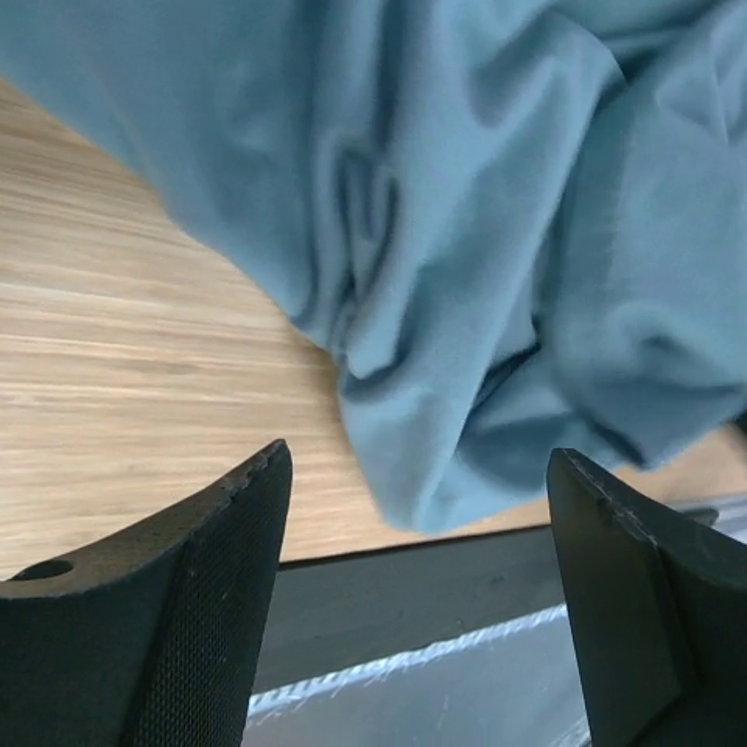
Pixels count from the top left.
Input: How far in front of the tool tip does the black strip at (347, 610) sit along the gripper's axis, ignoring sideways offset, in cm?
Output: Measured along the approach axis, the fingertips are short of the black strip at (347, 610) by 4.7 cm.
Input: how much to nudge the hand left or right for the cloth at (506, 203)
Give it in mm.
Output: Laterally, the cloth at (506, 203) lies away from the gripper tips by 26 mm to the right.
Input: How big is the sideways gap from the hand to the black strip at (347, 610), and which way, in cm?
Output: The horizontal offset in the image from the tool tip to the black strip at (347, 610) is 5.1 cm to the left.
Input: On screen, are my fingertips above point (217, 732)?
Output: Yes.
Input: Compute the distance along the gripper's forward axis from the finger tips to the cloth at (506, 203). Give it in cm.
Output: The forward distance from the fingertips along the gripper's pointing direction to the cloth at (506, 203) is 8.6 cm.
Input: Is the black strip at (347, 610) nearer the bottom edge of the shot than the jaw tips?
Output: Yes.
